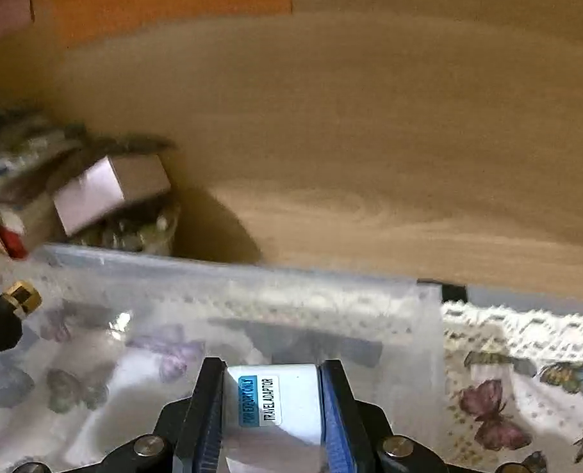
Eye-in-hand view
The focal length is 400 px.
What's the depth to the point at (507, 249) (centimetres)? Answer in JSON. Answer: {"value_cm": 30.0}
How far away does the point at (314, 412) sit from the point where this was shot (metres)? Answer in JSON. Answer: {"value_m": 0.102}
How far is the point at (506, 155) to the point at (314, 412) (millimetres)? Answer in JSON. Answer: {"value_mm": 248}
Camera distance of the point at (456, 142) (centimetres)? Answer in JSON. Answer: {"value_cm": 26.7}
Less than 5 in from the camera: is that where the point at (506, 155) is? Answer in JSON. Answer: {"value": false}
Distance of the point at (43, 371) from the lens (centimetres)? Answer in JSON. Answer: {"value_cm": 23.3}
